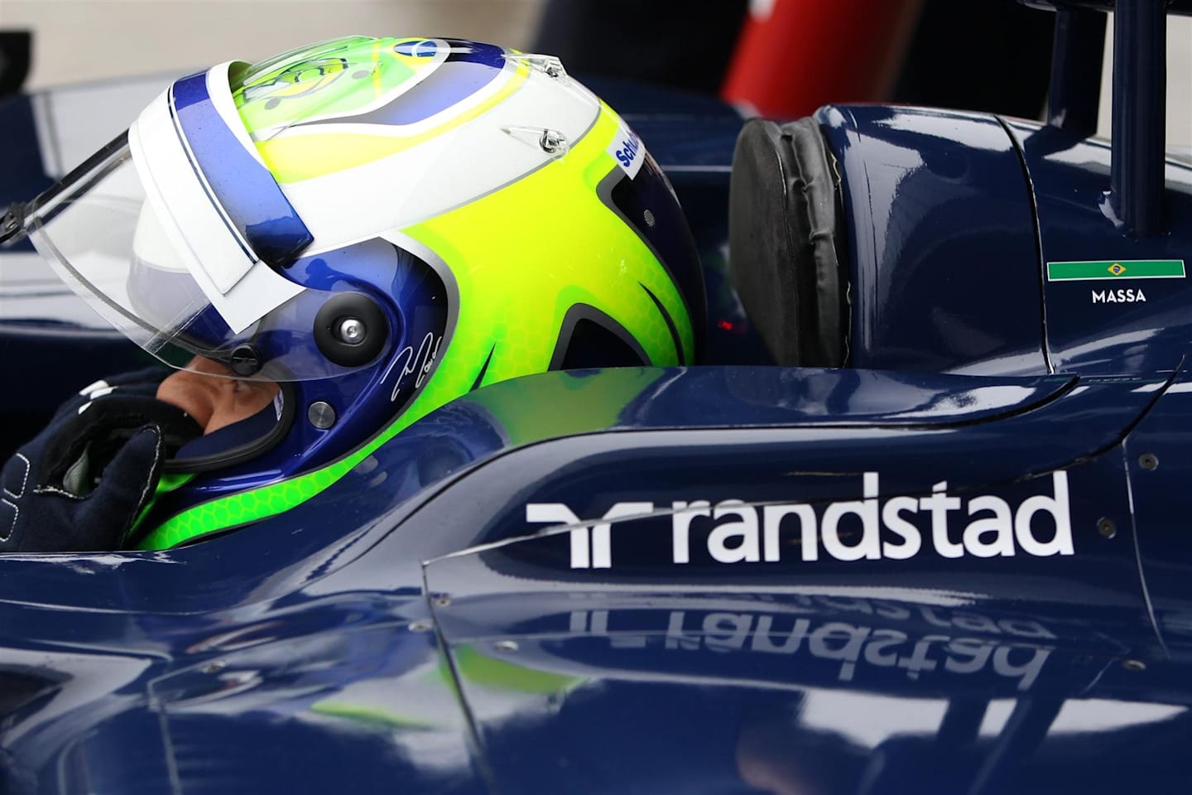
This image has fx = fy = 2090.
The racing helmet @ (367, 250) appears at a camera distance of 42.6 inches.
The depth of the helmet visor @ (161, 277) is 43.3 inches.
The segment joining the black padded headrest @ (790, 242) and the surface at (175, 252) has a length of 12.9 inches.
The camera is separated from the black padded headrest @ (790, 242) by 44.3 inches.
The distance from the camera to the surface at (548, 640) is 38.3 inches.
